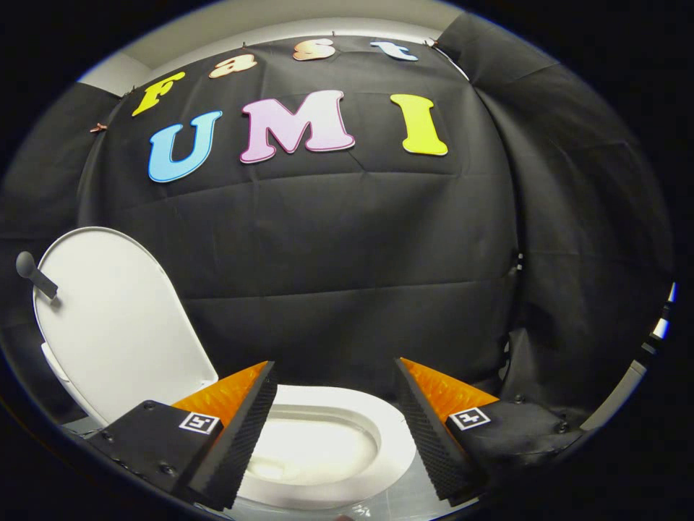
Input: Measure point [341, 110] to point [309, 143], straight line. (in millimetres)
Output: 184 millimetres or so.
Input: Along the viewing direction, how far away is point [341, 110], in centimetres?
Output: Estimated at 60.0 centimetres.
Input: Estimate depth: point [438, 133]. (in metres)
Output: Estimated at 0.636 metres.
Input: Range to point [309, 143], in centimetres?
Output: 60.5 centimetres or so.
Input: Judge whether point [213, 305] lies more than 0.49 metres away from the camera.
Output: yes
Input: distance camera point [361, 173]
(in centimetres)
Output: Approximately 63.3 centimetres.
